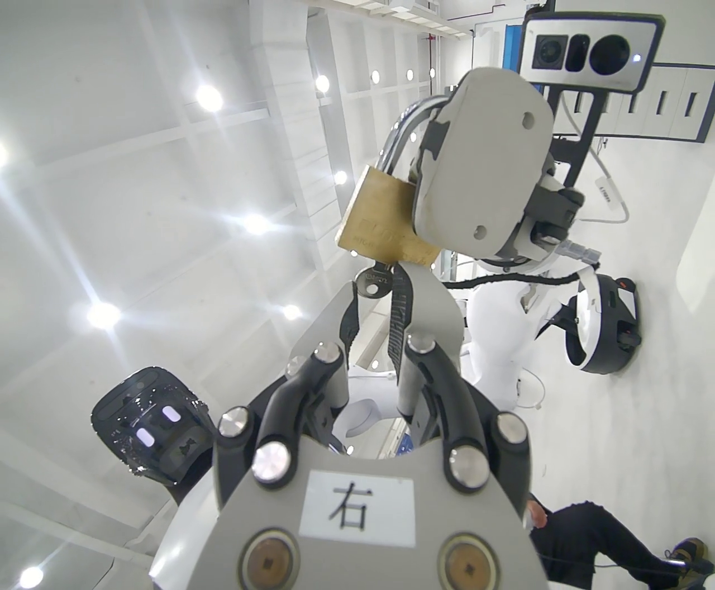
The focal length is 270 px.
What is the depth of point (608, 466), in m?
1.058
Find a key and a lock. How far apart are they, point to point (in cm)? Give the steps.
Key: pixel (373, 281), depth: about 14.1 cm
Lock: pixel (376, 228), depth: about 12.0 cm
Offset across the image: about 2.4 cm
Depth offset = 14.1 - 12.0 = 2.1 cm
Total distance = sqrt(offset across the image^2 + depth offset^2) = sqrt(2.4^2 + 2.1^2) = 3.2 cm
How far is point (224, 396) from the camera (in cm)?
366.5
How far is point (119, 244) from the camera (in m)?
2.325
